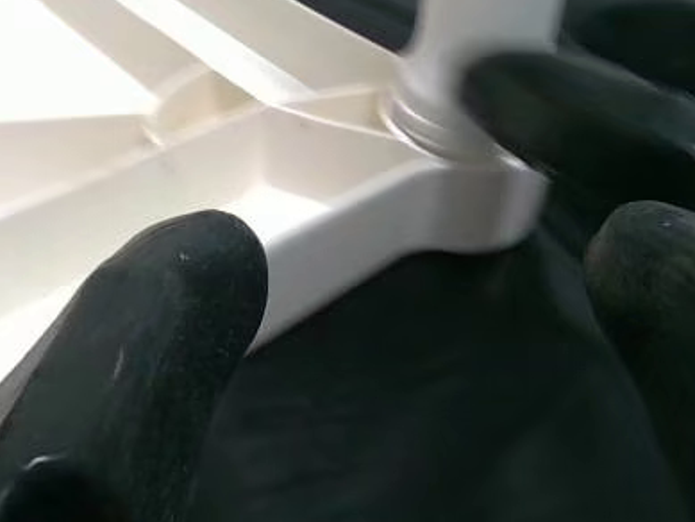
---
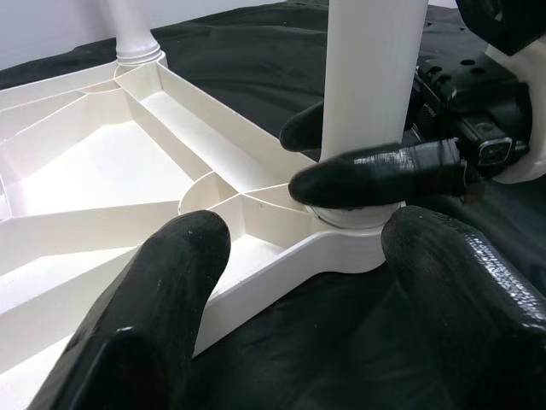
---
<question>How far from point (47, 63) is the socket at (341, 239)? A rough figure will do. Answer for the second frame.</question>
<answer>43 cm.</answer>
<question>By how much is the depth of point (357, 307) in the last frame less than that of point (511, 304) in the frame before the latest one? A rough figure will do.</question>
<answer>3 cm.</answer>
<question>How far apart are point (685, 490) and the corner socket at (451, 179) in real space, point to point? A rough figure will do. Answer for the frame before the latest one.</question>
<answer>13 cm.</answer>
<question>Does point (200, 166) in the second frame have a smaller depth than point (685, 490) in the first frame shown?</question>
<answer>No.</answer>
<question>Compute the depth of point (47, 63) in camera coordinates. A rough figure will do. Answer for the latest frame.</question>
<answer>41 cm.</answer>
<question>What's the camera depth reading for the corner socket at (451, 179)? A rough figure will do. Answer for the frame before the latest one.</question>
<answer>20 cm.</answer>
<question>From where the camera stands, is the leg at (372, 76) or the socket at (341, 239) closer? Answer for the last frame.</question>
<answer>The leg.</answer>
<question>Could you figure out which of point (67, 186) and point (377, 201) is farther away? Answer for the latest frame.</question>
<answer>Point (67, 186).</answer>
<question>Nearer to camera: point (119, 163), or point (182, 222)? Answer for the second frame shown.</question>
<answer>Point (182, 222).</answer>
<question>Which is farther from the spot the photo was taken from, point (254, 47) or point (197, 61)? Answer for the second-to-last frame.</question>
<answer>Point (254, 47).</answer>
